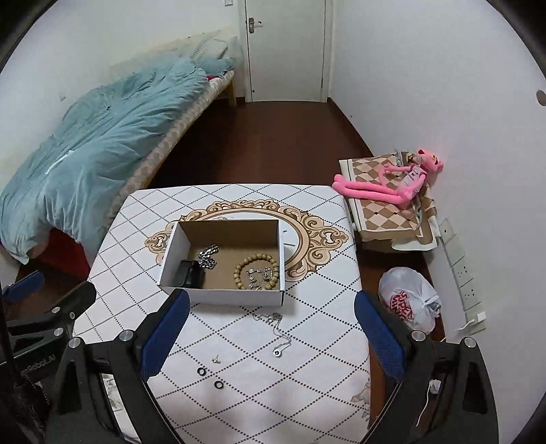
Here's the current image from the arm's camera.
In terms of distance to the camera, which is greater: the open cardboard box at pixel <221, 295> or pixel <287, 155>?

pixel <287, 155>

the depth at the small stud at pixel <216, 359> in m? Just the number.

0.264

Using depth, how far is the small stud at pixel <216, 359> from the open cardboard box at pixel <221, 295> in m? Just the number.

0.103

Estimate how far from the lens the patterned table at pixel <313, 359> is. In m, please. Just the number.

0.263

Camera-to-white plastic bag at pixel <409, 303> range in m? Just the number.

0.533

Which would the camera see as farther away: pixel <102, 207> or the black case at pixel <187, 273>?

pixel <102, 207>

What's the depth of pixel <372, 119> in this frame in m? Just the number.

1.140

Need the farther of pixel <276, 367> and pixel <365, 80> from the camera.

pixel <365, 80>

